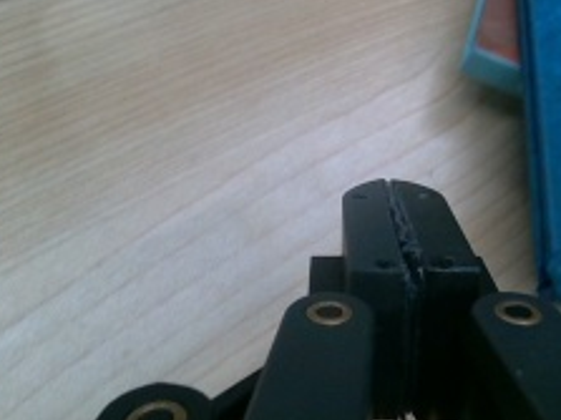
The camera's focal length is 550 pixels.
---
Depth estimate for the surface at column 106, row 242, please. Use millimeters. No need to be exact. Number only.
131
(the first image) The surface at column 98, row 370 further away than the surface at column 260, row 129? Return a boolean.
false
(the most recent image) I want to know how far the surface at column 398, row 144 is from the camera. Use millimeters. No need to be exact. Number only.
149
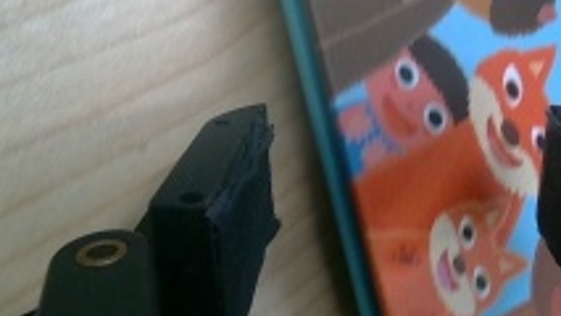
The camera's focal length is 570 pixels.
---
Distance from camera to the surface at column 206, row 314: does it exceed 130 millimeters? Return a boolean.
false
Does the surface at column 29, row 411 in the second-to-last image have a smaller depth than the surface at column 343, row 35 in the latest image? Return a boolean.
false
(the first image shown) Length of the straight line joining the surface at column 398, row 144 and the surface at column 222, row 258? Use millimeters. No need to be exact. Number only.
57
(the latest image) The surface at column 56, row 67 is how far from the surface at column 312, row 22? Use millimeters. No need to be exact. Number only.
43
